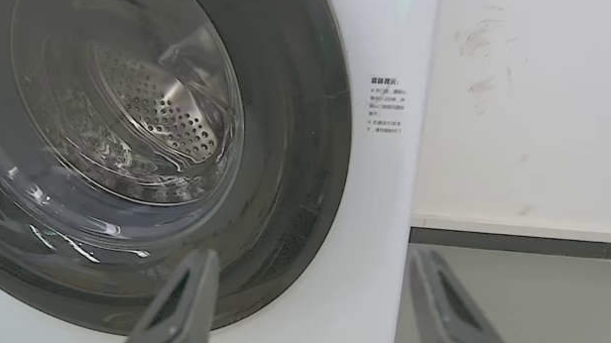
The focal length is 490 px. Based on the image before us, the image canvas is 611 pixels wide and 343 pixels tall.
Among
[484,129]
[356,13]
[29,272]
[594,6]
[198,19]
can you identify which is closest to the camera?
[356,13]

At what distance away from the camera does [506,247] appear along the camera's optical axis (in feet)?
3.60

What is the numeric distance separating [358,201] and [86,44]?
1.002ft

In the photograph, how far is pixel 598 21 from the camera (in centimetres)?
89.8

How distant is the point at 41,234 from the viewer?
52.9 centimetres

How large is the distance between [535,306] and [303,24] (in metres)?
0.81

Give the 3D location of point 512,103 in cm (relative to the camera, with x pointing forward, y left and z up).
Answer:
(97.9, -40.0, 13.0)

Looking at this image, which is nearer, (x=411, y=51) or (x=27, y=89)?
(x=411, y=51)

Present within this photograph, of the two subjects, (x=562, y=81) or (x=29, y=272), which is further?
(x=562, y=81)

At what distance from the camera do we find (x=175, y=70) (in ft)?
1.61

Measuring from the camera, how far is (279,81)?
0.39 meters

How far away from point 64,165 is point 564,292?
928mm

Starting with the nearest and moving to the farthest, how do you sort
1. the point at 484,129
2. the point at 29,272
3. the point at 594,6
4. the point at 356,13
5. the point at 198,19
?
the point at 356,13 < the point at 198,19 < the point at 29,272 < the point at 594,6 < the point at 484,129

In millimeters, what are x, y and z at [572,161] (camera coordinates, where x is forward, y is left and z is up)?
(1004, -540, 20)

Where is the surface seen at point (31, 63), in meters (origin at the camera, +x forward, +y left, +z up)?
(0.511, 0.279, 0.108)

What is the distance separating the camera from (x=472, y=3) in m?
0.92

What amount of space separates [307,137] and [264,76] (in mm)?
58

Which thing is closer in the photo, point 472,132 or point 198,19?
point 198,19

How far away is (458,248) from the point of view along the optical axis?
43.70 inches

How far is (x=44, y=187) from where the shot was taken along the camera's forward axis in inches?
21.72

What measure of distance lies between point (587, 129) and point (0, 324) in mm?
1053

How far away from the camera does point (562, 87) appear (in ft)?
3.12

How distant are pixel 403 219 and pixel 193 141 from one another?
0.23 meters
